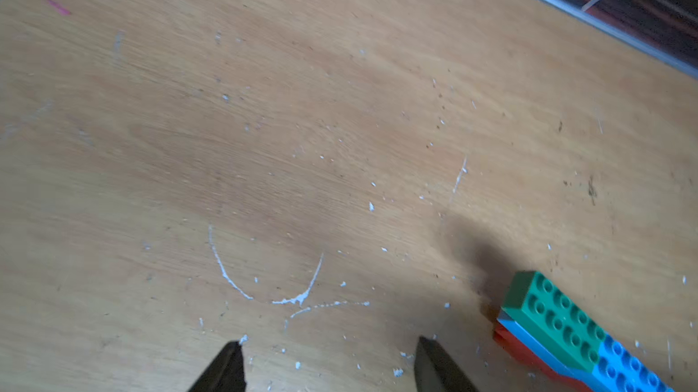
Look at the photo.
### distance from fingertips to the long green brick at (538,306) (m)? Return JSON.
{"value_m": 0.191}

